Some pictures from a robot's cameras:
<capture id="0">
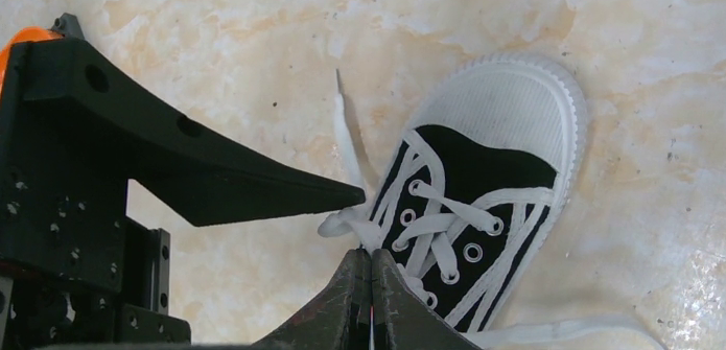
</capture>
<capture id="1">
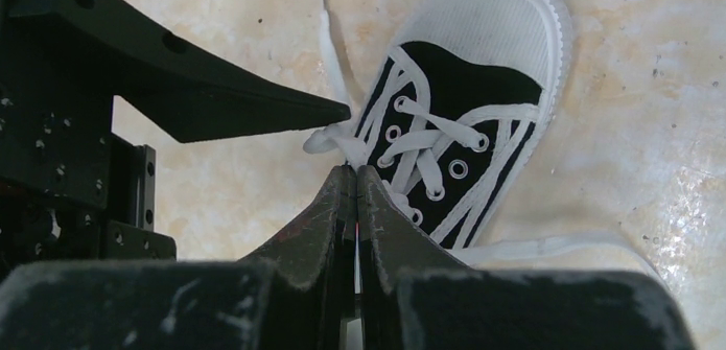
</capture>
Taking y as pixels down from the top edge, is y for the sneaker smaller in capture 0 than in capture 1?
no
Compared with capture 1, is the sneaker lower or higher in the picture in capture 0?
lower
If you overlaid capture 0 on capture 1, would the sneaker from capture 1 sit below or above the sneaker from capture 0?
above
